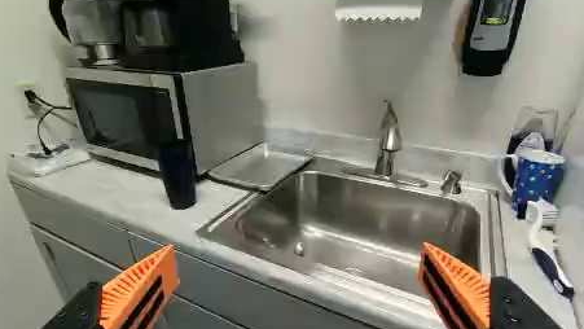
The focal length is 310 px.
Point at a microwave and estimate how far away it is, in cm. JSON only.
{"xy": [132, 112], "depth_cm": 89.6}
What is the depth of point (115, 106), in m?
0.923
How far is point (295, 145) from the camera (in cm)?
116.2
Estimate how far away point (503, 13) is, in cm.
68.2
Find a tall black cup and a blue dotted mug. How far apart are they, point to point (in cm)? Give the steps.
Tall black cup: at (175, 156), depth ~ 75.7 cm
Blue dotted mug: at (540, 169), depth ~ 70.0 cm
Gap across the image ~ 85.4 cm
Depth gap = 75.7 - 70.0 = 5.7 cm
Straight-line distance = sqrt(gap across the image**2 + depth gap**2) = sqrt(85.4**2 + 5.7**2) = 85.6 cm
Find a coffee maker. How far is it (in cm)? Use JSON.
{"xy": [156, 14], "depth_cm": 89.1}
